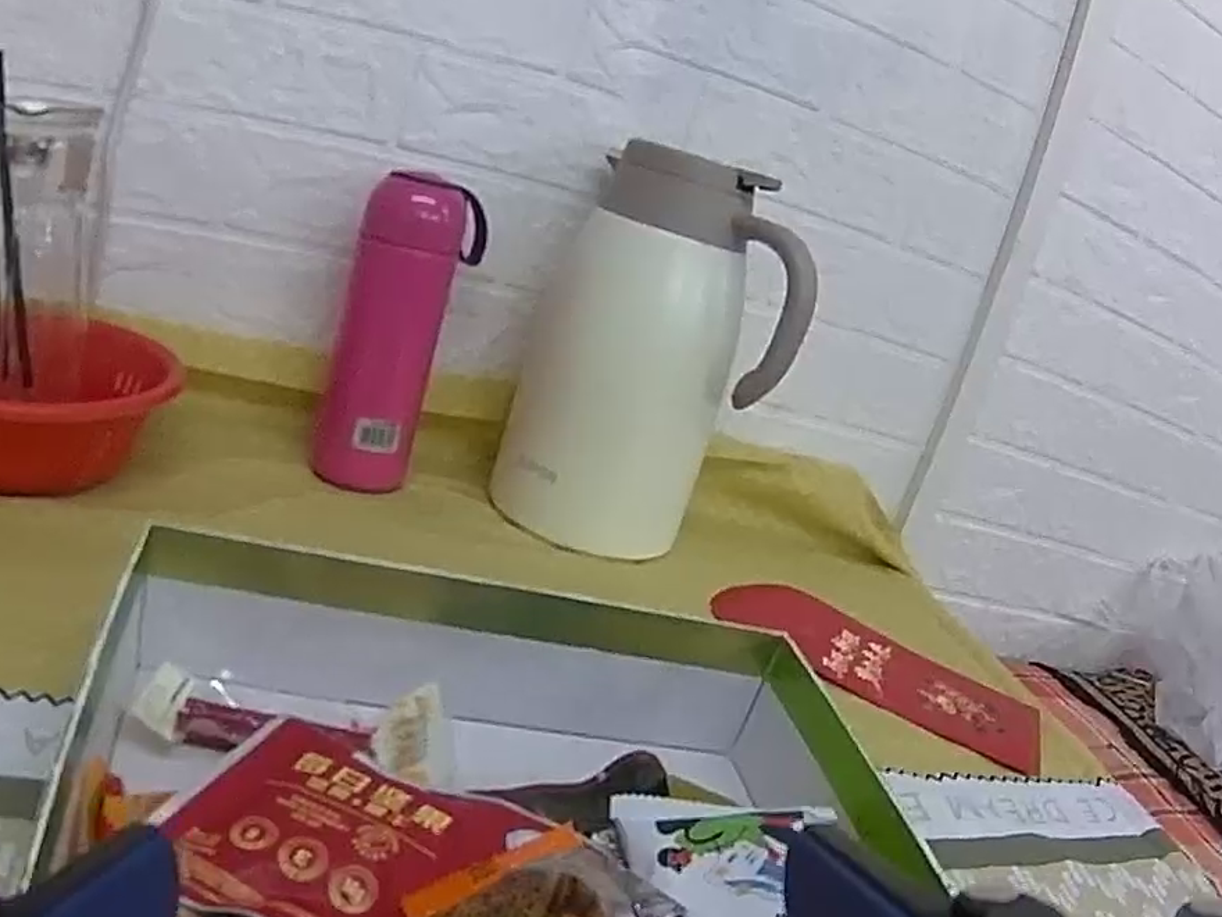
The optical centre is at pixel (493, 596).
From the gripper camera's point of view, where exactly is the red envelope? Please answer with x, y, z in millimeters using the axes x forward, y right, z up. (609, 224, -52)
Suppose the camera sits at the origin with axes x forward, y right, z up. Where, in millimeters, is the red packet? (314, -58, -74)
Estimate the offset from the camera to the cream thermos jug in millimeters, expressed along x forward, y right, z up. (610, 77, 137)
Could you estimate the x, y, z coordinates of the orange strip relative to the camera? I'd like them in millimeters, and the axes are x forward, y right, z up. (297, -6, -84)
